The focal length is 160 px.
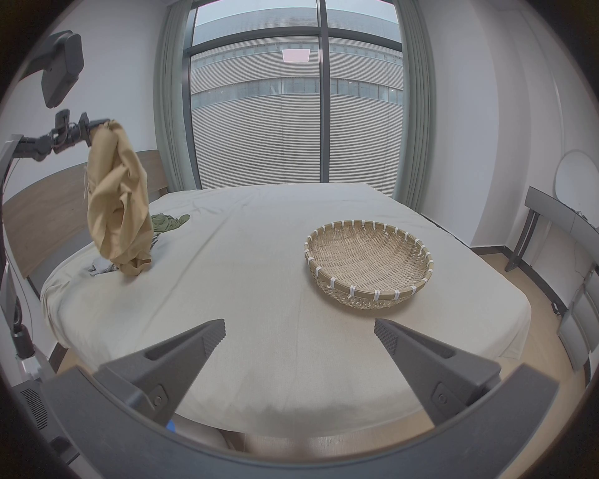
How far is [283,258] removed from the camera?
0.428 m

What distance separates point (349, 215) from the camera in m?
0.683

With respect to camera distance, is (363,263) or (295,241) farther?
(295,241)

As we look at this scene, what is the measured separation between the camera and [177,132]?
1166 mm

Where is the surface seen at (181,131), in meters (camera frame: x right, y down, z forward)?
(-1.153, -1.066, 1.175)

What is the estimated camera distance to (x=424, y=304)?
26.6 cm

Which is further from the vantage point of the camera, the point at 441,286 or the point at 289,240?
the point at 289,240

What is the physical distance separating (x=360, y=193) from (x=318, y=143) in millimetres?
858

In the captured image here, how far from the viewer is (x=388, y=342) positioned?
0.249 feet

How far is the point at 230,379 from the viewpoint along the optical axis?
0.175 m

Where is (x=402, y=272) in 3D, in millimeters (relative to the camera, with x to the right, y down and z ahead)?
(238, 73, 328)

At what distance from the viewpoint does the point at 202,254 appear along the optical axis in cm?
45.3

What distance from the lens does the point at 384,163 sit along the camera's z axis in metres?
1.506

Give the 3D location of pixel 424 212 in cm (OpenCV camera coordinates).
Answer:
(141.9, -31.5, 153.7)

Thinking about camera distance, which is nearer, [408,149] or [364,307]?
[364,307]

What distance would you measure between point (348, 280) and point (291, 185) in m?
1.144

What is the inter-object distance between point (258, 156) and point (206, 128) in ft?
2.229

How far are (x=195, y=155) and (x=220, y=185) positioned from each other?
46.2 cm

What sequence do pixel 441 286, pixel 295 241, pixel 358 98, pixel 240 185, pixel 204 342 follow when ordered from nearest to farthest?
pixel 204 342 < pixel 441 286 < pixel 295 241 < pixel 358 98 < pixel 240 185

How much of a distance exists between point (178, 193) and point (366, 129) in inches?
76.74

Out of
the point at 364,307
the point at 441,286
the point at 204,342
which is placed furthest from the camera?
the point at 441,286

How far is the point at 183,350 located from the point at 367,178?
1871mm

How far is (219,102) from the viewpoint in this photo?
1.268 metres
